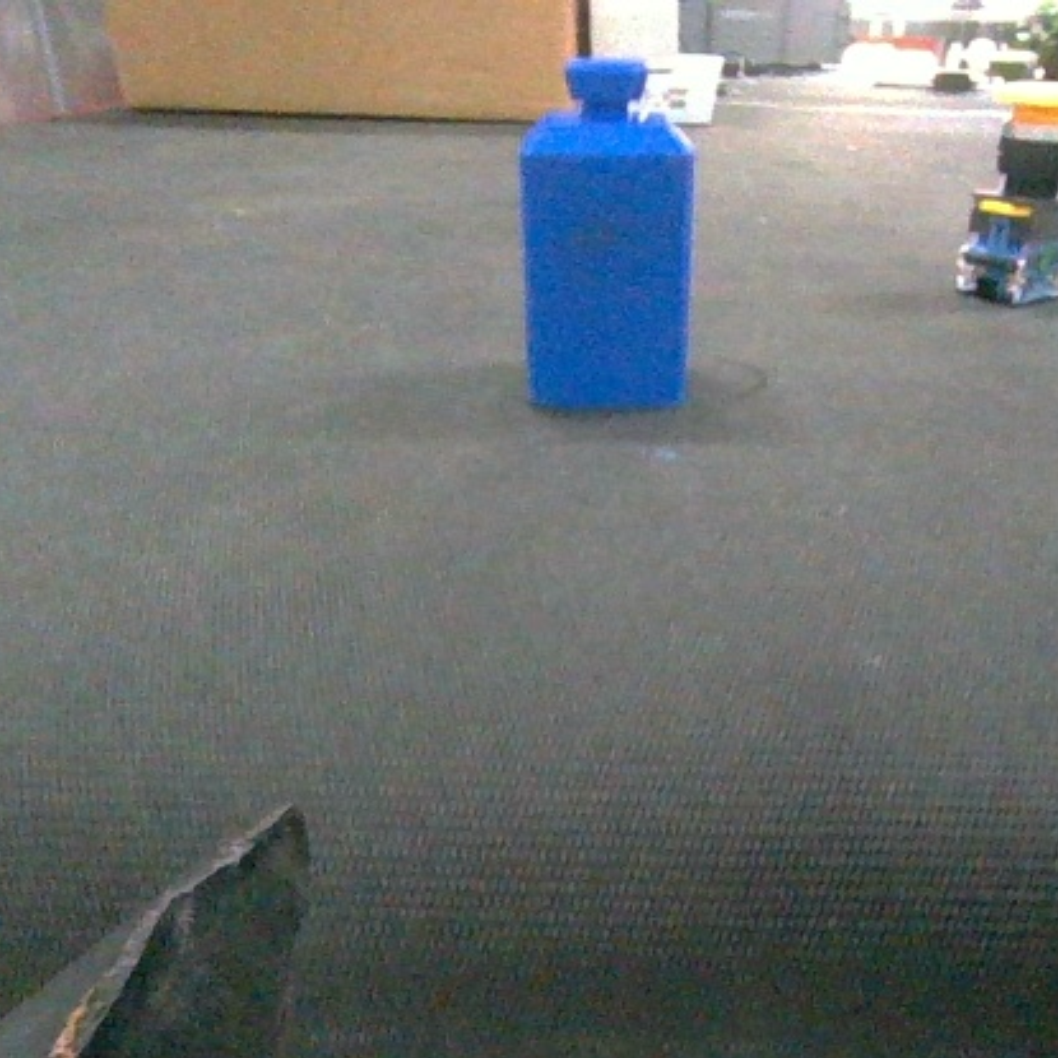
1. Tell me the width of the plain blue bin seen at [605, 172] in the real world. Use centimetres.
About 4.6 centimetres.
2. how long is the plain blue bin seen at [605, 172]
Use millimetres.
About 92 millimetres.
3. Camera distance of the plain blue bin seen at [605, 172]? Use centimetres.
About 27.1 centimetres.
